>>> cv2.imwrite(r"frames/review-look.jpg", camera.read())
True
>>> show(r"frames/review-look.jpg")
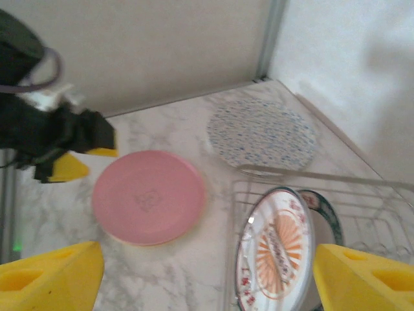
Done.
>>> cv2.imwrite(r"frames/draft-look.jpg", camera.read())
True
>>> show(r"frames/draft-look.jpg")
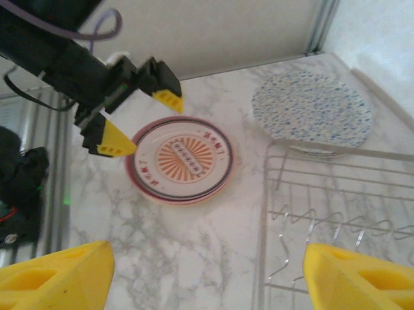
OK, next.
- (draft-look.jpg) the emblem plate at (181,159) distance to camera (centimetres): 47.9
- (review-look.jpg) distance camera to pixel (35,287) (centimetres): 6.1
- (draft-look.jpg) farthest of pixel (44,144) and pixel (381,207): pixel (44,144)
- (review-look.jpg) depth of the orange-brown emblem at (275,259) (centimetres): 32.6
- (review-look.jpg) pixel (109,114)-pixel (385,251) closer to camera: pixel (385,251)
